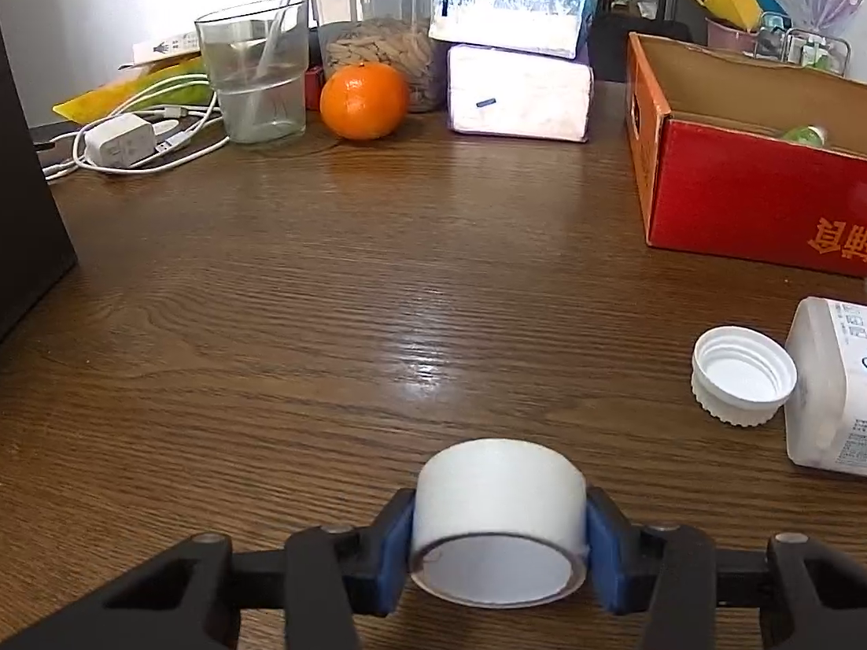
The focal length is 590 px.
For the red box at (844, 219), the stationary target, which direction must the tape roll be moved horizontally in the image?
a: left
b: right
b: right
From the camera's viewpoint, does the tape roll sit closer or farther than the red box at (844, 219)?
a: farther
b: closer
b: closer
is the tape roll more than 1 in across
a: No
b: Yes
b: Yes
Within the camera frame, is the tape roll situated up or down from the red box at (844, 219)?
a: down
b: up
a: down
